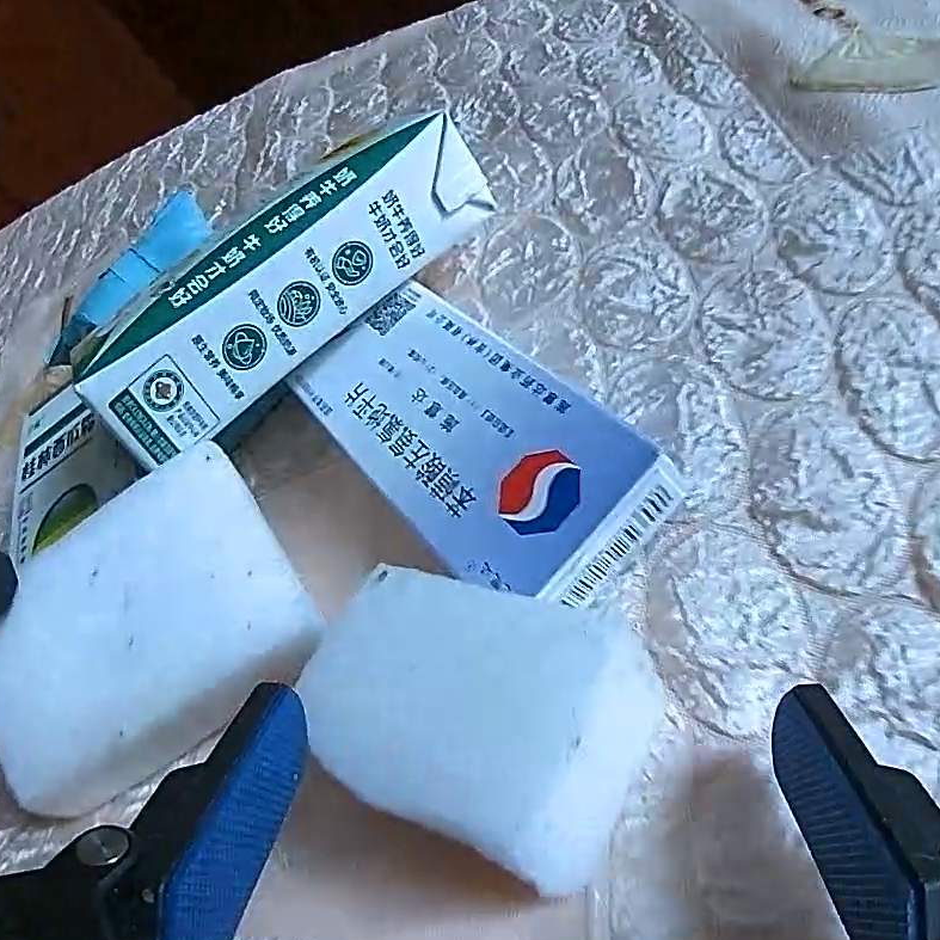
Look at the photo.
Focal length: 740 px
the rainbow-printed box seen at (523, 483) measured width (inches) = 1.7
